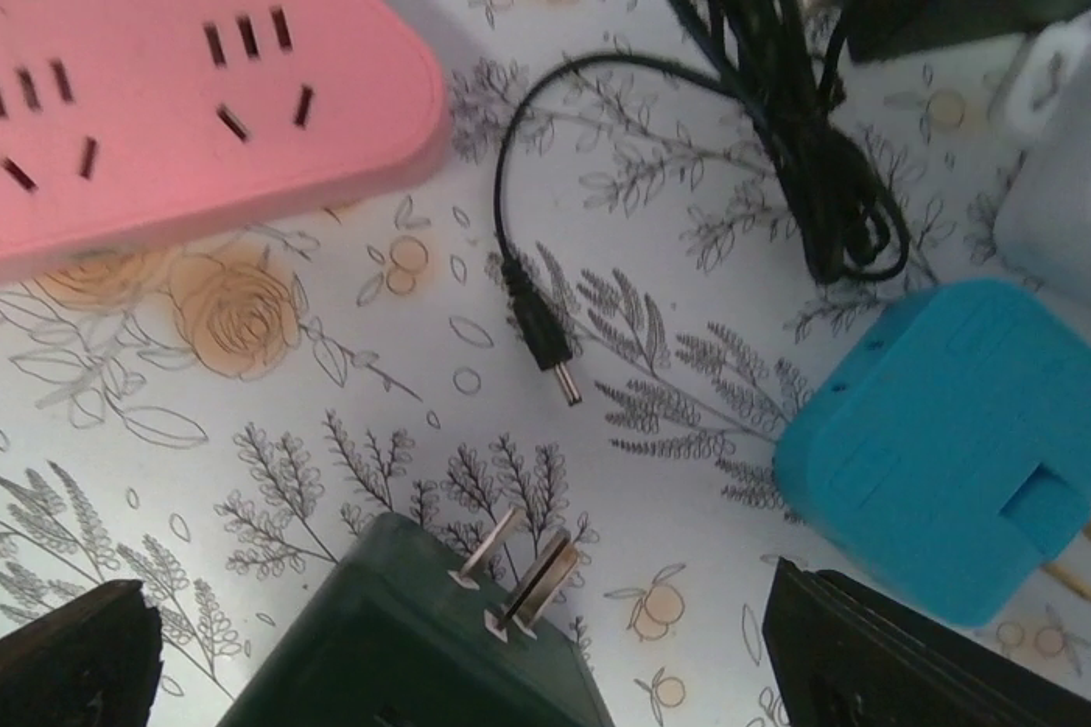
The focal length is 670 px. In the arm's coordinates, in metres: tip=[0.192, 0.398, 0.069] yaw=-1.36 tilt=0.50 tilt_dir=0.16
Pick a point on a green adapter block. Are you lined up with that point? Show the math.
Green adapter block: pixel (389, 673)
Spot straight below the gripper: (475, 579)
Error right in the picture: about -0.013 m
Error up in the picture: about -0.007 m
Picture right, in the arm's axes = (cos(yaw), sin(yaw)) = (cos(-1.36), sin(-1.36)) = (0.209, -0.978)
Picture up, in the arm's axes = (-sin(yaw), cos(yaw)) = (0.978, 0.209)
Move = error right * picture right + error up * picture up = -0.013 * (0.209, -0.978) + (-0.007) * (0.978, 0.209) = (-0.010, 0.011) m
Goal = tip + move = (0.192, 0.398) + (-0.010, 0.011) = (0.182, 0.409) m
Length of the move = sqrt((-0.010)^2 + 0.011^2) = 0.015 m
Lined up (within 0.02 m)? 0.015 < 0.02, so yes
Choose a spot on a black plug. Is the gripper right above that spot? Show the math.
Black plug: pixel (536, 318)
Spot straight below the gripper: (475, 579)
Error right in the picture: about 0.014 m
Error up in the picture: about 0.051 m
Picture right, in the arm's axes = (cos(yaw), sin(yaw)) = (cos(-1.36), sin(-1.36)) = (0.209, -0.978)
Picture up, in the arm's axes = (-sin(yaw), cos(yaw)) = (0.978, 0.209)
Move = error right * picture right + error up * picture up = 0.014 * (0.209, -0.978) + 0.051 * (0.978, 0.209) = (0.053, -0.003) m
Goal = tip + move = (0.192, 0.398) + (0.053, -0.003) = (0.245, 0.395) m
Length of the move = sqrt(0.053^2 + (-0.003)^2) = 0.053 m
Lined up (within 0.02 m)? 0.053 >= 0.02, so no
